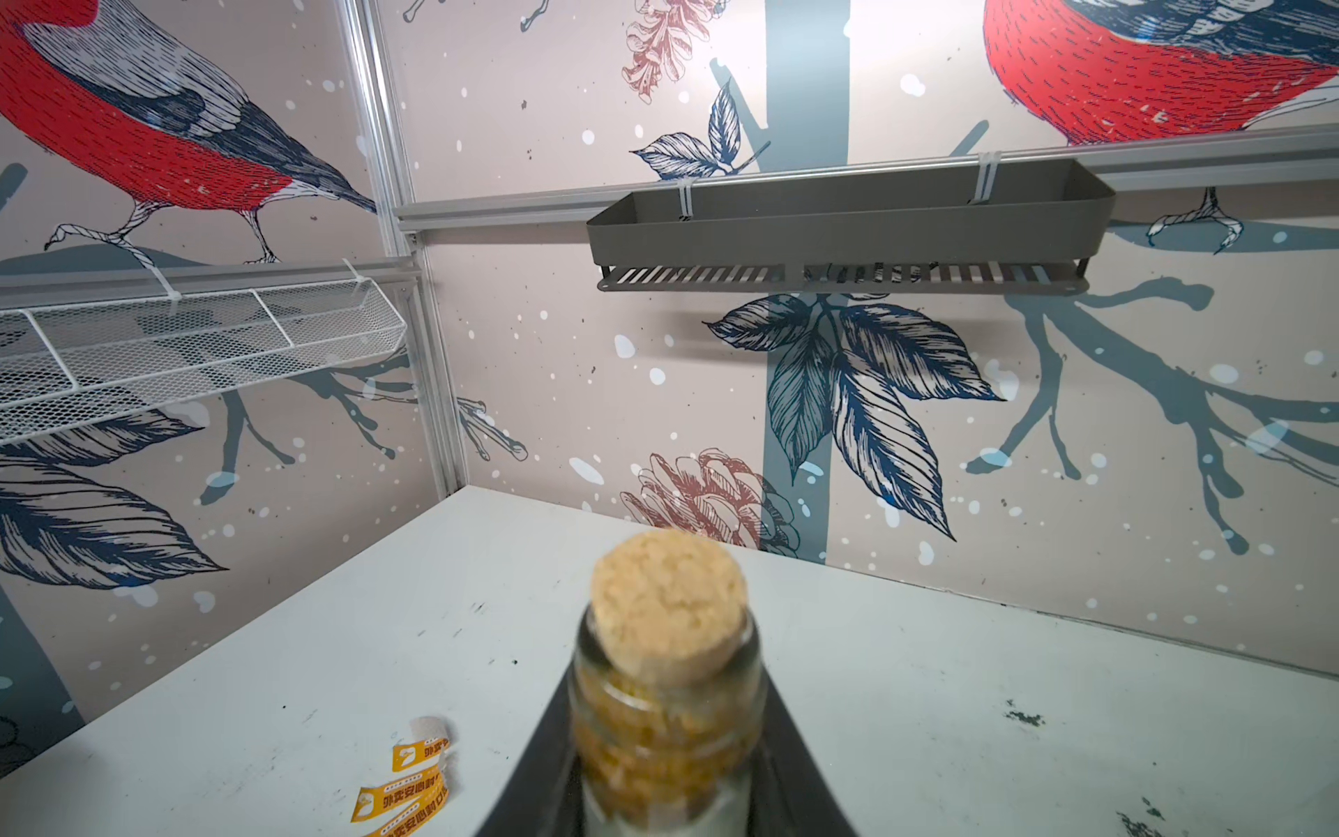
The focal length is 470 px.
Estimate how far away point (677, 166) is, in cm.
56.0
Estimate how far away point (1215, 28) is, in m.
0.364
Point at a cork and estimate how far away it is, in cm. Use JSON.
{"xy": [667, 602], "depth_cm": 6.6}
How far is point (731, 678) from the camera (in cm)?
6.3
